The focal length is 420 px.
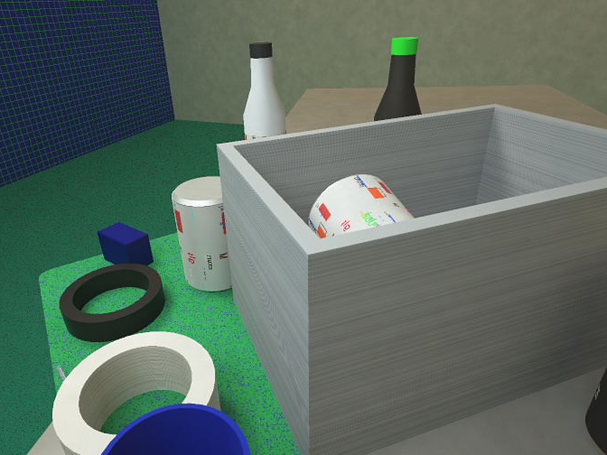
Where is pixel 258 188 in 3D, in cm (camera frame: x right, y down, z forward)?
(-2.9, -2.6, 27.2)

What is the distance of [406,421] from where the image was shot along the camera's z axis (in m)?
0.294

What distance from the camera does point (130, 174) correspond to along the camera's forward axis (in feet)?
8.929

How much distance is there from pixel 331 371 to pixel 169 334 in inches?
5.83

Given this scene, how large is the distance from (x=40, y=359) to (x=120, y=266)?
1.085 meters

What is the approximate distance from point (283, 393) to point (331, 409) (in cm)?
5.8

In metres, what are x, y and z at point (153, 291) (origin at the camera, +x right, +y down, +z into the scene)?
(-0.153, 0.065, 0.416)

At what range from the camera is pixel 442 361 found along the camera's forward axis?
0.914 ft

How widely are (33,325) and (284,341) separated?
149.1 cm

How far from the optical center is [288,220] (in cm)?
23.1

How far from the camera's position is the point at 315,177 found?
40.3 centimetres

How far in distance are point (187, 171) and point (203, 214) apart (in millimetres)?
2461

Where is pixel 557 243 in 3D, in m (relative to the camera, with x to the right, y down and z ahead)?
(0.152, 0.009, 0.270)

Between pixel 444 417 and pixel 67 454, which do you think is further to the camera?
pixel 444 417

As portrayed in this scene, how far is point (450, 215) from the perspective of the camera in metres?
0.234

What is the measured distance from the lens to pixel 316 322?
0.725 feet

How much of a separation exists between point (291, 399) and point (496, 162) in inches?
13.03

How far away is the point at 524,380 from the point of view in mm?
329

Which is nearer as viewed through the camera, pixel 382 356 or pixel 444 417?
pixel 382 356

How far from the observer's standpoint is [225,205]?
37.9 cm
